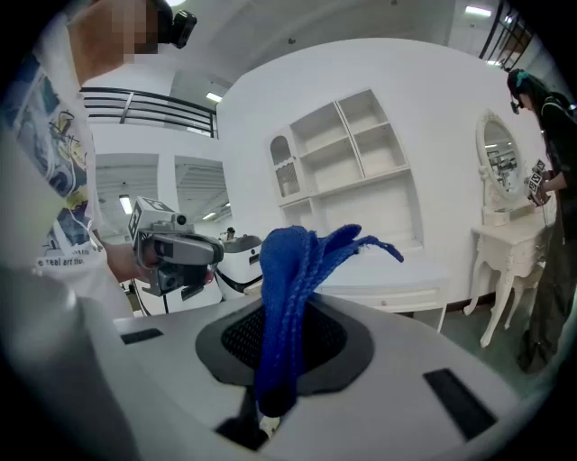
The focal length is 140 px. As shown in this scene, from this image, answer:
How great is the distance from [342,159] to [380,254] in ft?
2.67

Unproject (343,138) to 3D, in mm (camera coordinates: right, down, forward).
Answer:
(377, -620, 807)

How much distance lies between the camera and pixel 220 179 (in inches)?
111.59

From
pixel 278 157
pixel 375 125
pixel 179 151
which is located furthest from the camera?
pixel 179 151

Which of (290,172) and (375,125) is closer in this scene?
(375,125)

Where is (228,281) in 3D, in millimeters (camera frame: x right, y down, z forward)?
(-541, 478, 1108)

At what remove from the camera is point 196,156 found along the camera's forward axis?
1638 millimetres

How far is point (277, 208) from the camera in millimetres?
1504

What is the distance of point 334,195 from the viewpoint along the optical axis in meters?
1.14

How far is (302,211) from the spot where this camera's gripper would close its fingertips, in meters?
1.25

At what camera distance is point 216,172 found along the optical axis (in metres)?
2.49

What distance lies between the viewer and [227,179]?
195.7 centimetres

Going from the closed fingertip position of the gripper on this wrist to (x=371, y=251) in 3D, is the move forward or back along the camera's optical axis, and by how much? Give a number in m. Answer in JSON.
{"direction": "forward", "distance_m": 0.799}

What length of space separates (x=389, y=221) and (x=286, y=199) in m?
0.84

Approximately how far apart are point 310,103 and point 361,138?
2.416ft

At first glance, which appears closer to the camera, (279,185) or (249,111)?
(279,185)

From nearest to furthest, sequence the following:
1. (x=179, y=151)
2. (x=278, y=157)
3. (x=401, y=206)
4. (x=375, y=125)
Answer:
1. (x=375, y=125)
2. (x=401, y=206)
3. (x=278, y=157)
4. (x=179, y=151)

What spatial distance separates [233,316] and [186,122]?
3.06 m

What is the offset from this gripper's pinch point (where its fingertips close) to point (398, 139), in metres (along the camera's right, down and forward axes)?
(0.686, -0.604, 0.512)

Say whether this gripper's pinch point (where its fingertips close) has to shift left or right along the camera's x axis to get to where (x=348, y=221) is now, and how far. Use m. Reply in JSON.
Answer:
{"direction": "right", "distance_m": 0.510}

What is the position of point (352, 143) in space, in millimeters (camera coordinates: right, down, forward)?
(418, -564, 779)

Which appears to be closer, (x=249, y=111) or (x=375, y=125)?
(x=375, y=125)

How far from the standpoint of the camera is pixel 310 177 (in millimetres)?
1081

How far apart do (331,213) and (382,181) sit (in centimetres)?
50.5

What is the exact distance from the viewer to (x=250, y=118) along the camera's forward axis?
1551 mm

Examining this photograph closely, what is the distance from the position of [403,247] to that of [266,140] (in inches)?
56.37

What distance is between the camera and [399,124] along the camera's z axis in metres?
0.65
